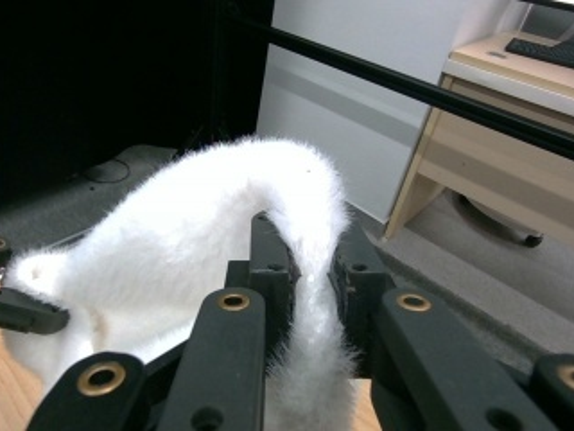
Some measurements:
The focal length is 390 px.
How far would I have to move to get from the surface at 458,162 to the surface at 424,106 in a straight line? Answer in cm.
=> 21.4cm
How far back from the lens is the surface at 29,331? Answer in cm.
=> 19.8cm
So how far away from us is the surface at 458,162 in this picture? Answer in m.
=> 1.300m
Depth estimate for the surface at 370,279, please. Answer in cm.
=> 8.1cm
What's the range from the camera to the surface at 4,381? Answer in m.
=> 0.381m
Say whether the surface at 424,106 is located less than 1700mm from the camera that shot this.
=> Yes
